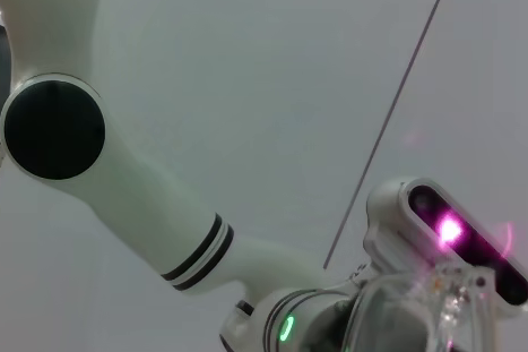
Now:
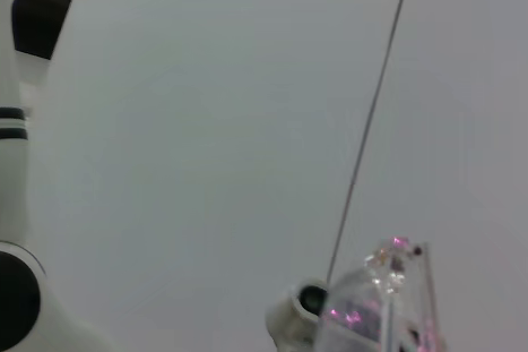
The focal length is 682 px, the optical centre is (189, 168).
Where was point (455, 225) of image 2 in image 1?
[501, 124]
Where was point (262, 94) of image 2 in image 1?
out of view
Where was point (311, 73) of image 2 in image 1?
out of view
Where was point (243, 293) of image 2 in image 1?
[280, 168]
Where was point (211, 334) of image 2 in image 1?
[244, 203]
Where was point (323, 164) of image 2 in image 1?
[378, 48]
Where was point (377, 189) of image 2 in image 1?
[428, 79]
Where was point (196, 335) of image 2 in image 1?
[229, 202]
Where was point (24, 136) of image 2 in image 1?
out of view
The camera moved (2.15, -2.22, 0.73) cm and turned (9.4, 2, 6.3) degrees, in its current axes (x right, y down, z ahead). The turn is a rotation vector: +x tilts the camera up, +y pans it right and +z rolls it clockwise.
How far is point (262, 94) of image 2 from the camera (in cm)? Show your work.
In image 1: out of view, so can't triangulate
Depth by eye ~ 80.2 cm
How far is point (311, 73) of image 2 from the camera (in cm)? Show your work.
In image 1: out of view, so can't triangulate
Depth by eye ~ 80.8 cm
